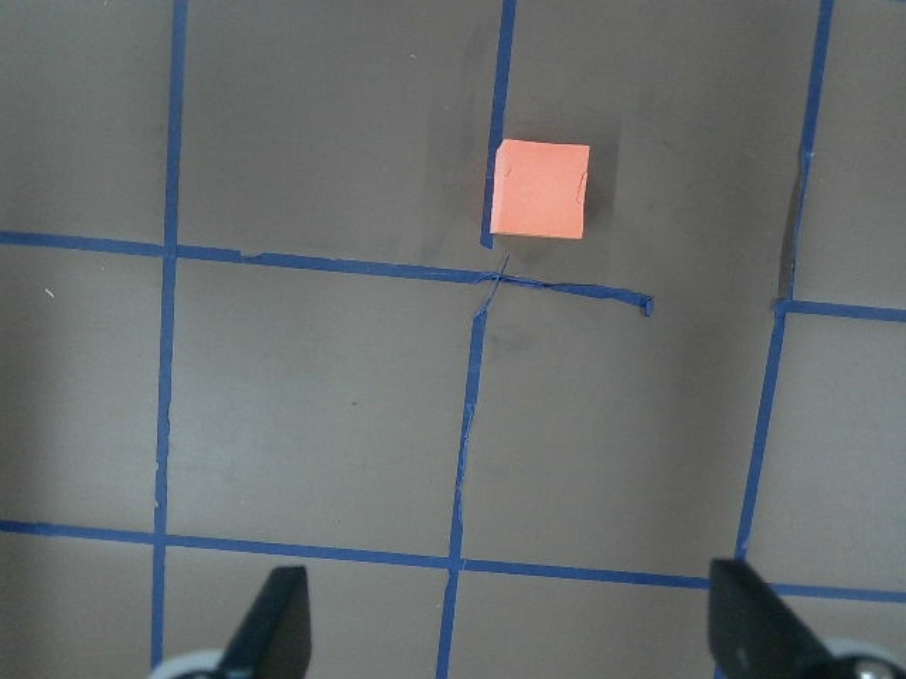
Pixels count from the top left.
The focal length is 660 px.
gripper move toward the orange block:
Right: 4 cm, up: 14 cm and forward: 30 cm
